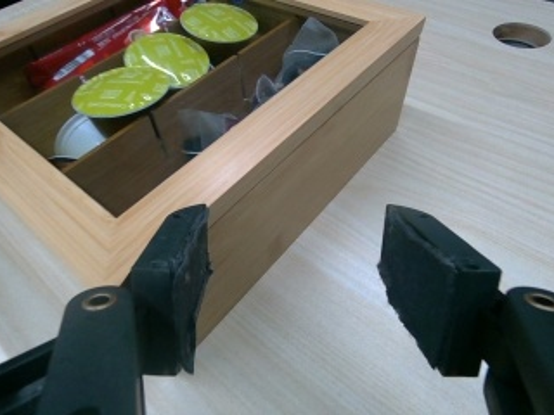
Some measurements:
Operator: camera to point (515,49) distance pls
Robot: 36cm
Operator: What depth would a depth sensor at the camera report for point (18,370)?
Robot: 6cm
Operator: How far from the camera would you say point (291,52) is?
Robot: 24cm
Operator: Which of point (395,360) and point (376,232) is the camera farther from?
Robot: Point (376,232)
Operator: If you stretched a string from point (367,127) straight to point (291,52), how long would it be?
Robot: 7cm
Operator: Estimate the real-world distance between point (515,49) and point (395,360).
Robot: 32cm
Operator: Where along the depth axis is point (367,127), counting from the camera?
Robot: 24cm
